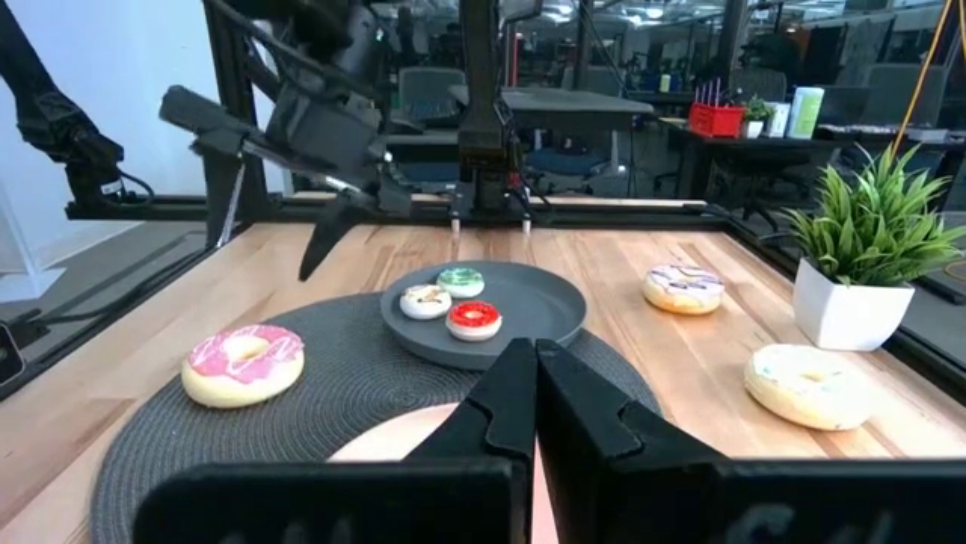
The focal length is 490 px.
Please find the distance between the grey plate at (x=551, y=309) and the gripper's fingertips. Roughly is fine. Write numbers in words.
thirty-nine centimetres
